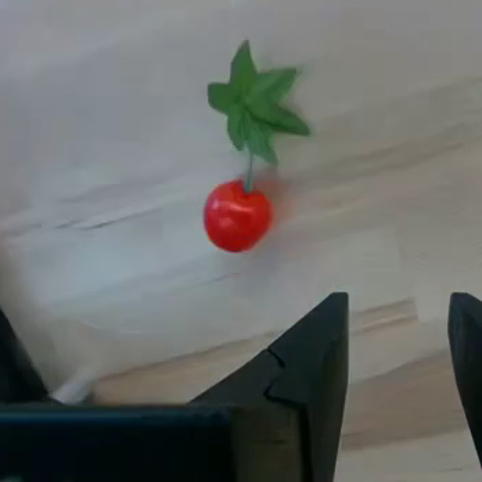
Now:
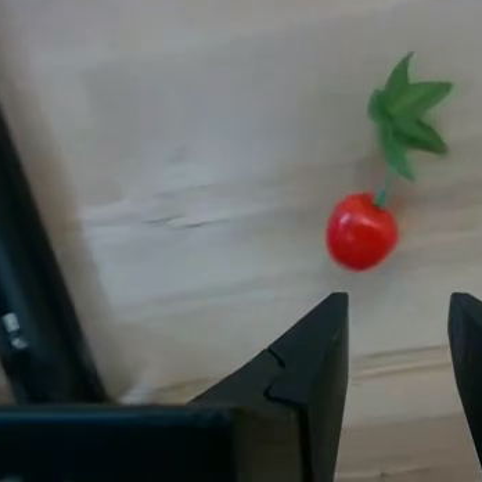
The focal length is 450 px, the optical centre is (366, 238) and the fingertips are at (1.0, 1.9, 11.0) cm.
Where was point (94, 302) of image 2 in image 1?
[21, 304]
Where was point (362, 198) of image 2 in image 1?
[232, 186]
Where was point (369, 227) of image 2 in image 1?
[241, 211]
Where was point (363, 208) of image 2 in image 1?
[233, 195]
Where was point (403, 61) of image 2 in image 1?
[242, 52]
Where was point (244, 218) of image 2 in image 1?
[137, 215]
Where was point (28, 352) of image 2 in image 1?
out of view
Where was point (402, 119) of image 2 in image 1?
[259, 107]
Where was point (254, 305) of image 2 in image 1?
[161, 294]
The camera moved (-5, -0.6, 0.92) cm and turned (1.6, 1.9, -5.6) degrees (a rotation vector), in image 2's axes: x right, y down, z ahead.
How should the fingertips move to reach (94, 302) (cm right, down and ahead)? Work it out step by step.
Match in image 1: (21, 304)
Lens distortion: small
Without the rotation = (21, 304) rotated by (-1.6, -1.9, 5.6) degrees = (-10, 283)
Shift in x = -10 - 94 = -104 px
Pixels from centre = -10 - 366 = -376 px
Depth = (focal length · move right - pixels from centre · move ahead) / shift = (450 · (-5) - (-376) · 0.92) / (-104) = (-2250 - (-345.92)) / (-104) = -1904.08 / (-104) = 18.3 cm
Right of the camera = (x - centre x) · depth / focal length = (94 - 366) · 18.3 / 450 = -11.1 cm
Down from the camera = (y - centre y) · depth / focal length = (302 - 238) · 18.3 / 450 = 2.6 cm
Offset = (right, down, depth) - fingertips = (-11.1, 2.6, 18.3) - (1.0, 1.9, 11.0) = (-12.1, 0.7, 7.3) cm
Between the fingers? no
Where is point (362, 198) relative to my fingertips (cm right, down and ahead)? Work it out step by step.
Match in image 1: (232, 186)
Lens distortion: small
Without the rotation = (232, 186) rotated by (-1.6, -1.9, 5.6) degrees = (221, 185)
Shift in x = 221 - 362 = -141 px
Pixels from centre = 221 - 366 = -145 px
Depth = (focal length · move right - pixels from centre · move ahead) / shift = (450 · (-5) - (-145) · 0.92) / (-141) = (-2250 - (-133.4)) / (-141) = -2116.6 / (-141) = 15.0 cm
Right of the camera = (x - centre x) · depth / focal length = (362 - 366) · 15.0 / 450 = -0.1 cm
Down from the camera = (y - centre y) · depth / focal length = (198 - 238) · 15.0 / 450 = -1.3 cm
Offset = (right, down, depth) - fingertips = (-0.1, -1.3, 15.0) - (1.0, 1.9, 11.0) = (-1.1, -3.2, 4.0) cm
Between the fingers? no
